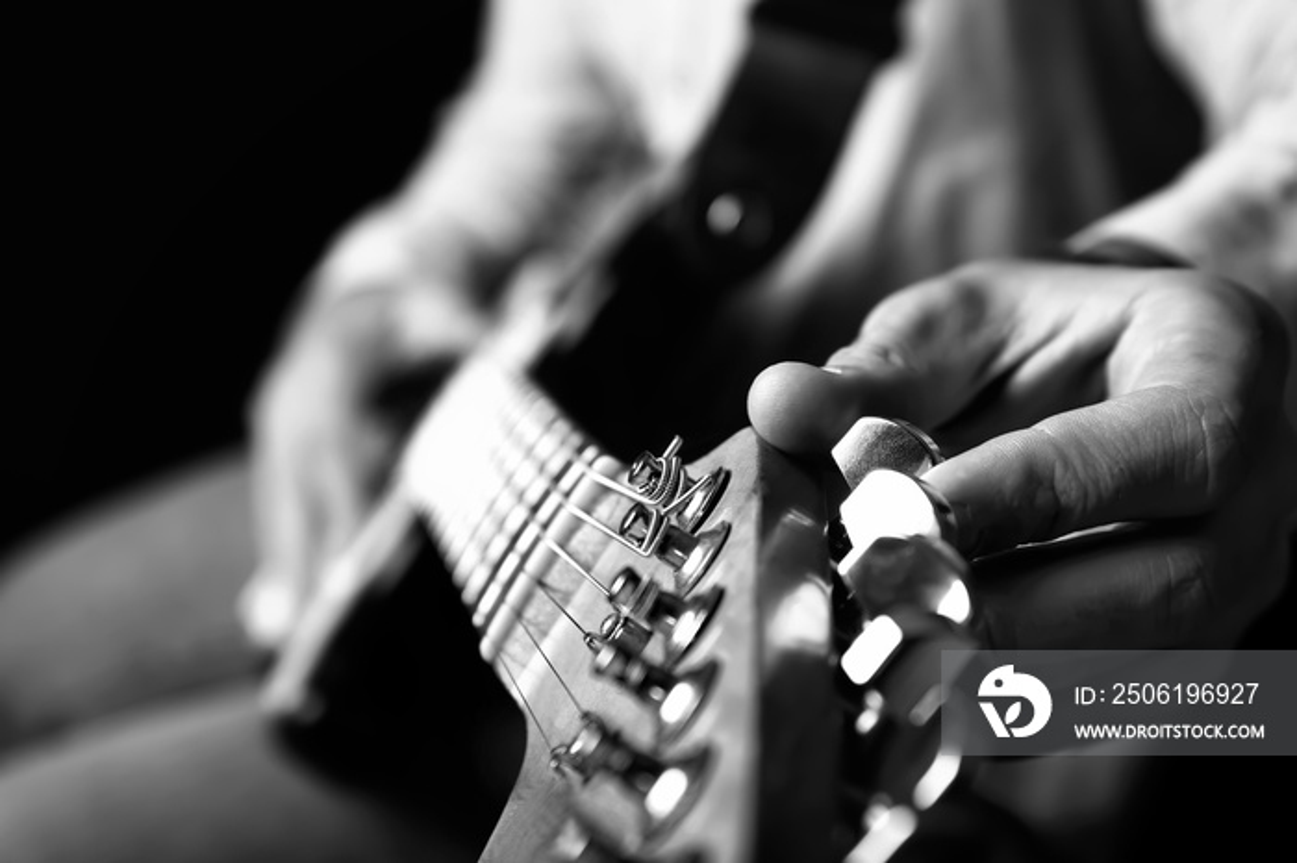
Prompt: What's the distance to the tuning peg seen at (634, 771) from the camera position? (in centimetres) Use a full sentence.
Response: The z-distance from the camera to the tuning peg seen at (634, 771) is 21.5 centimetres.

